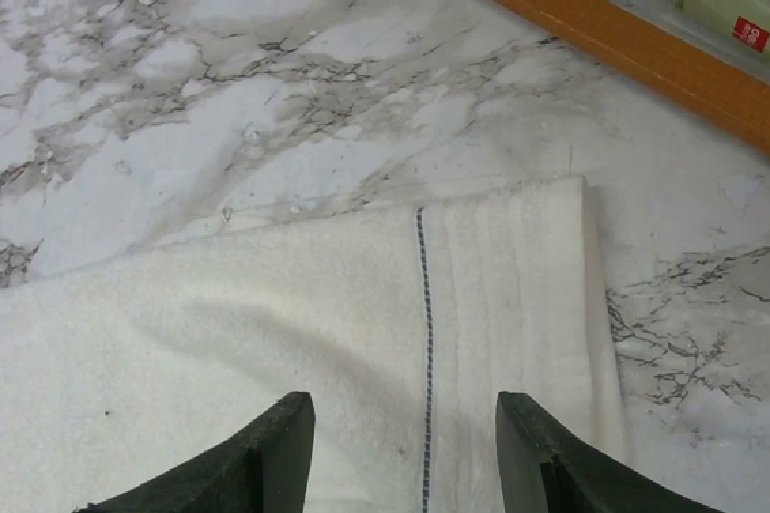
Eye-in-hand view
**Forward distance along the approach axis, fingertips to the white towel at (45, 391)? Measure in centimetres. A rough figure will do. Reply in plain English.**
To be level with the white towel at (45, 391), the gripper must still advance 11 cm.

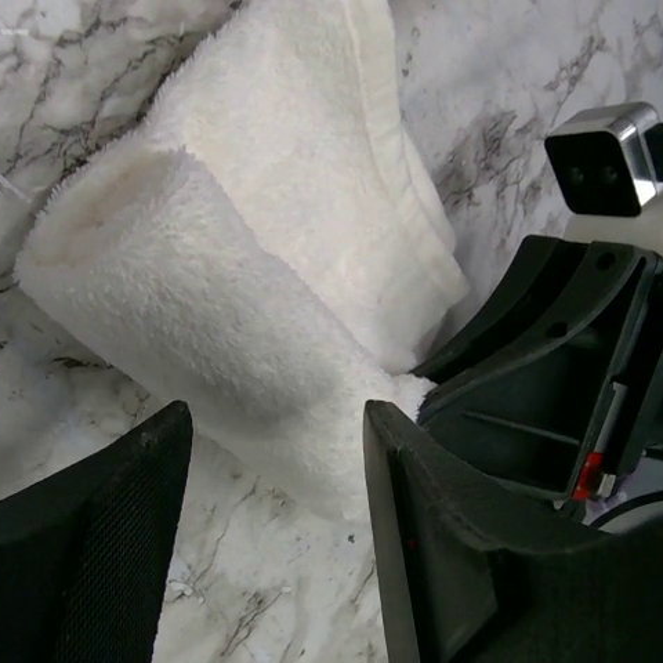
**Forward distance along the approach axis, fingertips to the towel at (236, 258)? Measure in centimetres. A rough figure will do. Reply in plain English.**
To be level with the towel at (236, 258), the gripper must still advance 3 cm.

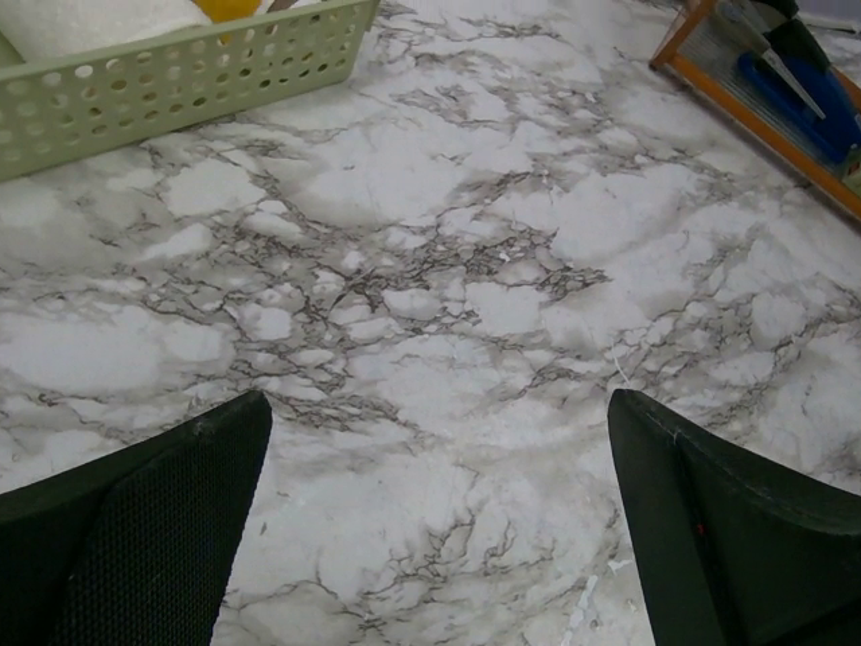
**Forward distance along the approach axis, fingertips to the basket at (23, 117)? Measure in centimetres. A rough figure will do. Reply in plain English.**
To be level with the basket at (23, 117), the gripper must still advance 19 cm.

